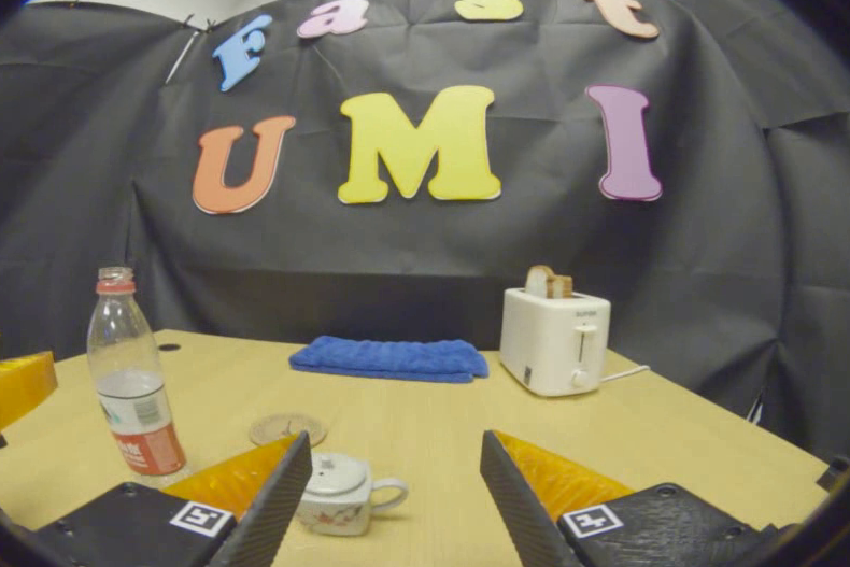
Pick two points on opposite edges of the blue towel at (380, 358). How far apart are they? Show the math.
True span: about 37.8 cm
Edge pixels: (292, 356), (485, 362)
Span in pixels = sqrt((485 - 292)^2 + (362 - 356)^2) = 193 px
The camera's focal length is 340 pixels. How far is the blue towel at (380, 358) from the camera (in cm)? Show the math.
Depth = focal length * true span / span in pixels = 340 * 37.8 / 193 = 66.6 cm
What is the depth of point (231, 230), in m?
0.837
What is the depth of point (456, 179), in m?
0.709
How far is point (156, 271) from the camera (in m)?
0.910
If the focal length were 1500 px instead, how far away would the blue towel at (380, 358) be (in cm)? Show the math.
Depth = focal length * true span / span in pixels = 1500 * 37.8 / 193 = 293.8 cm
